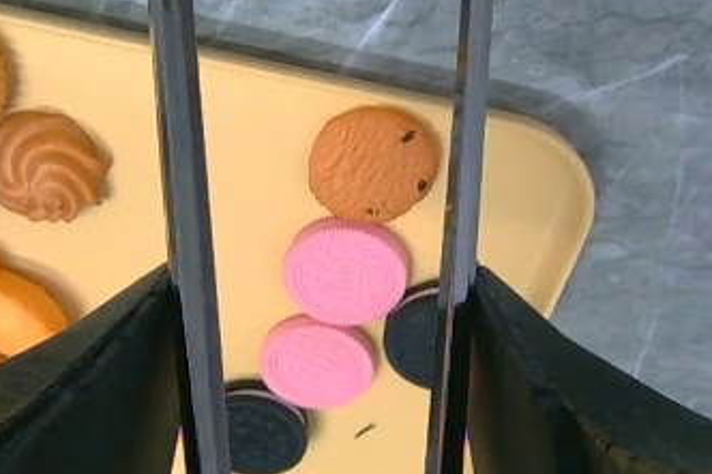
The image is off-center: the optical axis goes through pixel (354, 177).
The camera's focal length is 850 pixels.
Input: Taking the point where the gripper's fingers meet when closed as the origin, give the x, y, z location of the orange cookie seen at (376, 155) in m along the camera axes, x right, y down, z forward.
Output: [0.013, -0.026, 0.121]
